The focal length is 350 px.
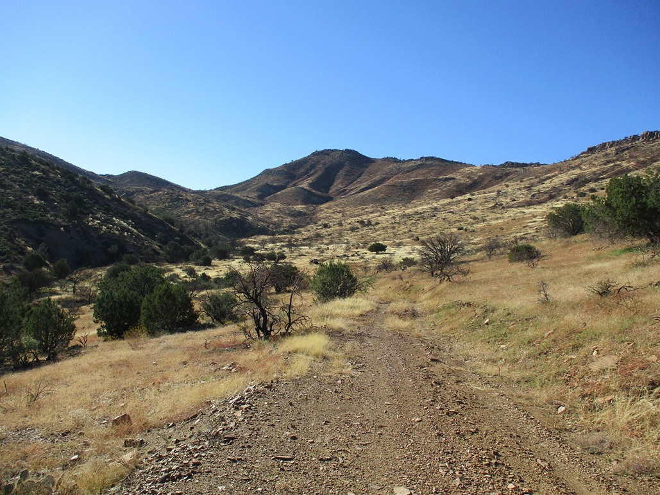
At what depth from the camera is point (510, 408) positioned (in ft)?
21.2

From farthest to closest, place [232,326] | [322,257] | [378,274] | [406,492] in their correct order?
[322,257], [378,274], [232,326], [406,492]

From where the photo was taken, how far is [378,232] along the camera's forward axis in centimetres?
7668

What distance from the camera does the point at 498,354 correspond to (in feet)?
31.7

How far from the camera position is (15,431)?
21.6ft

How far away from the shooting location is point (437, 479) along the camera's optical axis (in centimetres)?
428

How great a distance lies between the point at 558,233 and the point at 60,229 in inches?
2404

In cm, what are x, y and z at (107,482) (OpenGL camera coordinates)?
(-279, -295, -443)

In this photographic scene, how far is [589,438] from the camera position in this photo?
505cm

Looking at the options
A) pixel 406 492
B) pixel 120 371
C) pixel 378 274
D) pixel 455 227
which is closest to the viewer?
pixel 406 492

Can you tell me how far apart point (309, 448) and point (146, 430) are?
3079 millimetres

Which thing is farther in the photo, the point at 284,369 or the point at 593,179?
the point at 593,179

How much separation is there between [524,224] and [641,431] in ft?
177

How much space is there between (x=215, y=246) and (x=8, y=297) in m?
47.4

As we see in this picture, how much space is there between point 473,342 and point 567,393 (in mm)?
4984

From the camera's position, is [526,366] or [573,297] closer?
[526,366]

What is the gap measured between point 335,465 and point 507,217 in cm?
6689

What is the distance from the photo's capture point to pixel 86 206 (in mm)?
57149

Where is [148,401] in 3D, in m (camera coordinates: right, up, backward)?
(-3.95, -3.36, -7.67)

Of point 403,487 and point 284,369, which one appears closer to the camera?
point 403,487

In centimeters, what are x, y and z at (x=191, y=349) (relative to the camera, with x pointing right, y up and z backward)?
(-525, -389, -1337)

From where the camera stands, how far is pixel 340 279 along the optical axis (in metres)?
23.7

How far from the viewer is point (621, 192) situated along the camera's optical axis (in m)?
19.8
